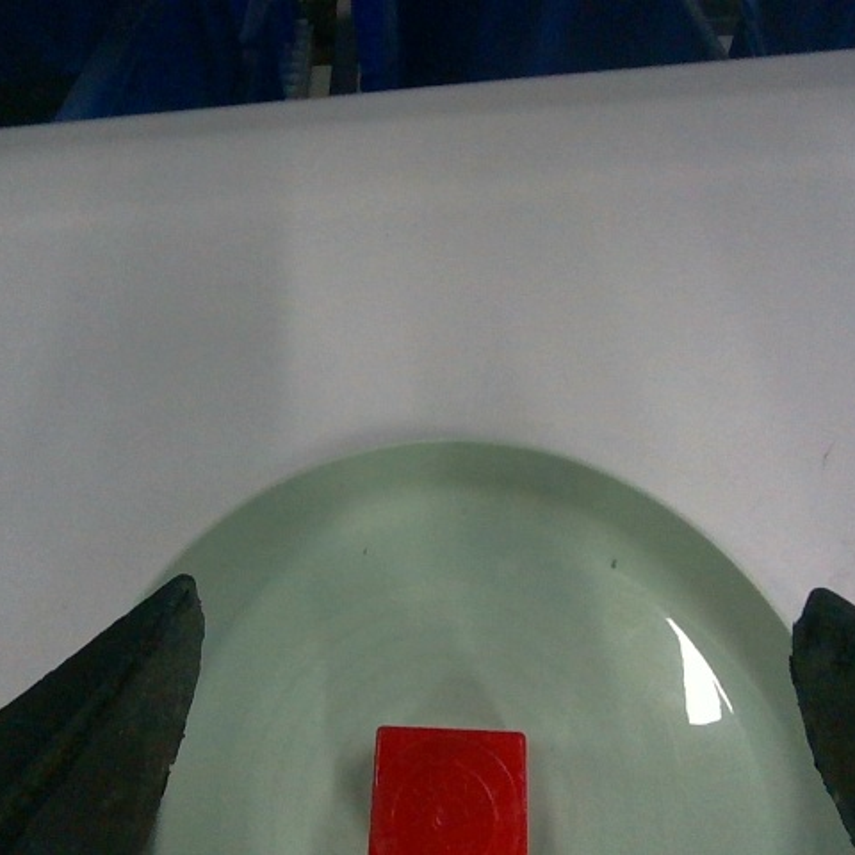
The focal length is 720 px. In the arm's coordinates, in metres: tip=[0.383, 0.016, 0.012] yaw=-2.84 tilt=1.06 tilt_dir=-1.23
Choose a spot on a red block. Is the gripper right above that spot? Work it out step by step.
Red block: at (449, 788)
Spot straight below the gripper: (490, 717)
Offset right in the picture ≈ -0.010 m
Offset up in the picture ≈ -0.018 m
Picture right, in the arm's axes = (cos(yaw), sin(yaw)) = (cos(-2.84), sin(-2.84)) = (-0.955, -0.297)
Picture up, in the arm's axes = (-sin(yaw), cos(yaw)) = (0.297, -0.955)
Move = offset right × picture right + offset up × picture up = -0.010 × (-0.955, -0.297) + (-0.018) × (0.297, -0.955) = (0.004, 0.020) m
Goal = tip + move = (0.383, 0.016) + (0.004, 0.020) = (0.387, 0.036) m
Distance to move = √(0.004² + 0.020²) = 0.02040 m
Lined up (within 0.02 m)? 0.02040 ≥ 0.02, so no
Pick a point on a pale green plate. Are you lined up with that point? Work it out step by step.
Pale green plate: at (439, 517)
Spot straight below the gripper: (490, 717)
Offset right in the picture ≈ -0.013 m
Offset up in the picture ≈ 0.054 m
Picture right, in the arm's axes = (cos(yaw), sin(yaw)) = (cos(-2.84), sin(-2.84)) = (-0.955, -0.297)
Picture up, in the arm's axes = (-sin(yaw), cos(yaw)) = (0.297, -0.955)
Move = offset right × picture right + offset up × picture up = -0.013 × (-0.955, -0.297) + 0.054 × (0.297, -0.955) = (0.028, -0.048) m
Goal = tip + move = (0.383, 0.016) + (0.028, -0.048) = (0.411, -0.032) m
Distance to move = √(0.028² + (-0.048)²) = 0.056 m
Lined up (within 0.02 m)? 0.056 ≥ 0.02, so no
